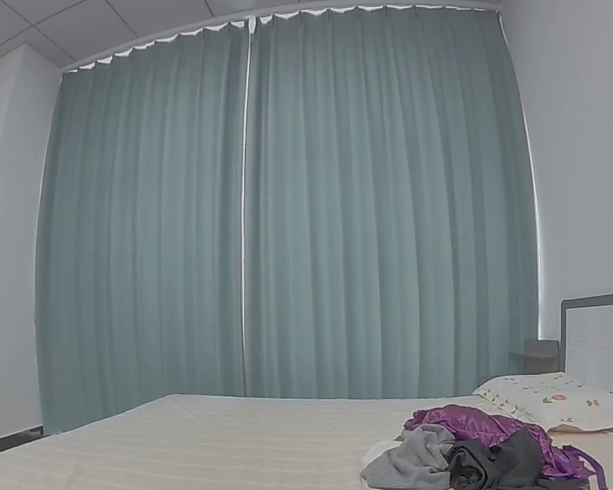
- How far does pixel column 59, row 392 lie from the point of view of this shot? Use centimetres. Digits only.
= 208.3
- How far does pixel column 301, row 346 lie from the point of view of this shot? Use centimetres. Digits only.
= 191.1
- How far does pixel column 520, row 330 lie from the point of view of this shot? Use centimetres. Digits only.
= 178.6
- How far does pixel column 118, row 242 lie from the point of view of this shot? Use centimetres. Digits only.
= 223.6
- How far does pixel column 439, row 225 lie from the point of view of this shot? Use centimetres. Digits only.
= 195.6
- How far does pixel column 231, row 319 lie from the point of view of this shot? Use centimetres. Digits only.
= 200.2
